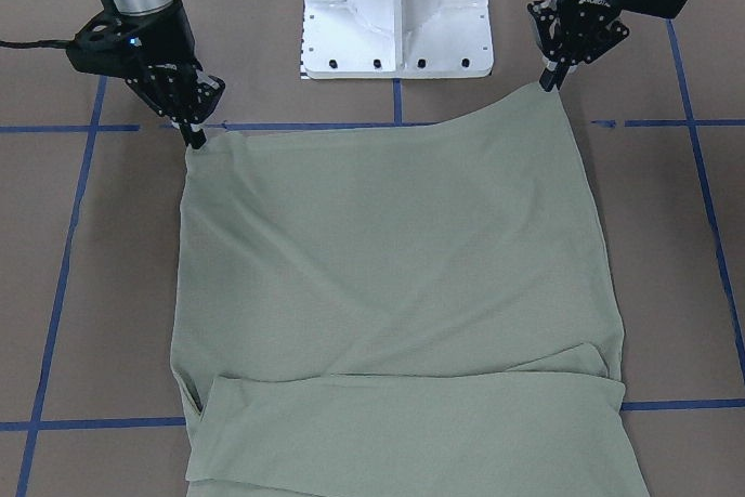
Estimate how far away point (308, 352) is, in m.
0.85
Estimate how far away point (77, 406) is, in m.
0.82
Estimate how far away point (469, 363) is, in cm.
85.9
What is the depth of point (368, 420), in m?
0.82
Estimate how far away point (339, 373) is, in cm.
83.8
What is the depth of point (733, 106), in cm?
103.7
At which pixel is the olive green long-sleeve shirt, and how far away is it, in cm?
(407, 471), 80.0 cm
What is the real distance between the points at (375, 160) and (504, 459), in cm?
42.2
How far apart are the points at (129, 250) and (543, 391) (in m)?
0.52
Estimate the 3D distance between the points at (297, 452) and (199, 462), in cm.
10.0
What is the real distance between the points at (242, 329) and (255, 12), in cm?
49.6
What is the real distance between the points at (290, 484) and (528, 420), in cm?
26.4
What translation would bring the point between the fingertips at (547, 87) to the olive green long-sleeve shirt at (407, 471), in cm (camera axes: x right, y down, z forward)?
-16.0, 43.8, -8.7
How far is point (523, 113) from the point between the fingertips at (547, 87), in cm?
4.4
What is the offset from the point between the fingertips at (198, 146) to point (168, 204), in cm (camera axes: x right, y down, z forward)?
-3.1, 7.6, -2.1
